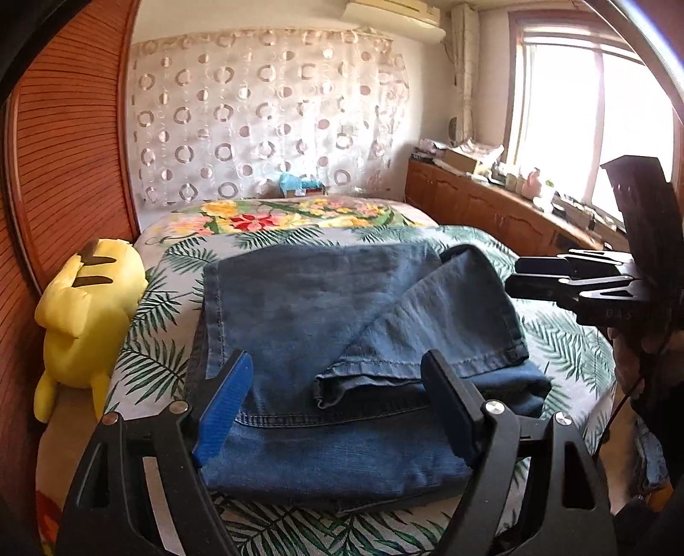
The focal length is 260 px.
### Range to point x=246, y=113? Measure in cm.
Maybe 153.8 cm.

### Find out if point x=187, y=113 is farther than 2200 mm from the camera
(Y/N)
N

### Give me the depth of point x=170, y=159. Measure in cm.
Around 151.9 cm.

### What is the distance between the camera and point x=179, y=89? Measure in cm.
The depth is 122.0 cm.

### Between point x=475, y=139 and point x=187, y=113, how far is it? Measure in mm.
My estimate is 2255 mm.

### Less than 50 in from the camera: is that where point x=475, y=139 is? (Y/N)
N

